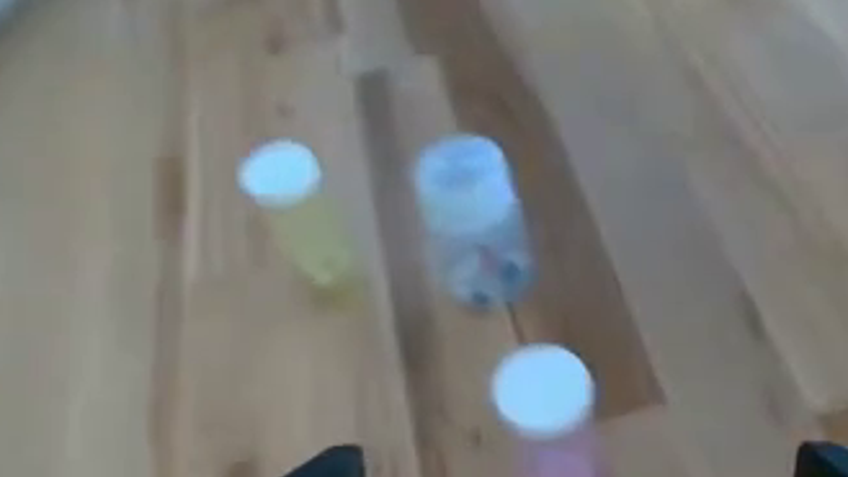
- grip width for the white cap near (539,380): 3 cm.
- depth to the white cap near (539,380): 23 cm.
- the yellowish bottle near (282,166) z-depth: 30 cm.
